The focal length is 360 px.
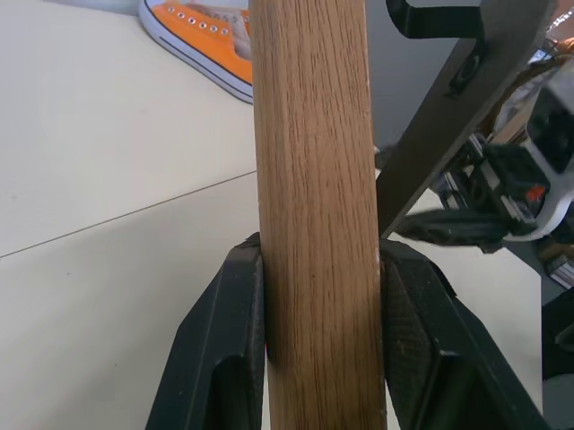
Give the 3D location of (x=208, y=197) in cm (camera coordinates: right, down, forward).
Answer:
(-7.4, -1.8, 34.4)

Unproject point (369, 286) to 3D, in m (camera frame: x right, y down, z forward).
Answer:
(0.019, 0.016, 0.080)

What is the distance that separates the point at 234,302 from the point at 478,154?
0.628 feet

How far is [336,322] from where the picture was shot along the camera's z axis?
0.259 feet

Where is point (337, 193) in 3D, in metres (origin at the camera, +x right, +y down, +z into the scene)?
(0.012, -0.005, 0.084)

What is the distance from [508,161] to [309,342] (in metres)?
0.177

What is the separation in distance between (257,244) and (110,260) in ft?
0.615

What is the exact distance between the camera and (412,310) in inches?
2.62

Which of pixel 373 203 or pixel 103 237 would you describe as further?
pixel 103 237

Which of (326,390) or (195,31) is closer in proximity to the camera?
(326,390)

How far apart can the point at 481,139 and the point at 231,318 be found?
0.206 metres

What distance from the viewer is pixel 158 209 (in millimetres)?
302

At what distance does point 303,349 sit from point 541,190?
18.0 cm

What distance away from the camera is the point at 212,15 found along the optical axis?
1.868 ft

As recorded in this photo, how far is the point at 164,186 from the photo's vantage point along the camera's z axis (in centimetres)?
32.6

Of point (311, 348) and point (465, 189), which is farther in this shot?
point (465, 189)

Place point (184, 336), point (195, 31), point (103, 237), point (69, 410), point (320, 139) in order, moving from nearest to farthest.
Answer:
point (184, 336) → point (320, 139) → point (69, 410) → point (103, 237) → point (195, 31)

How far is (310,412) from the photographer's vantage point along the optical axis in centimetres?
7.7

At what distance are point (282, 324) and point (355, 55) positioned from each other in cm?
6.9

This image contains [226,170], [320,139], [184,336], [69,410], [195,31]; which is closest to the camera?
[184,336]

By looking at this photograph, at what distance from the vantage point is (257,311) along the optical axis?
0.246 feet

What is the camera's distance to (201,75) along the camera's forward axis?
544 millimetres

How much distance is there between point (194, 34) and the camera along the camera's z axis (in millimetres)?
546
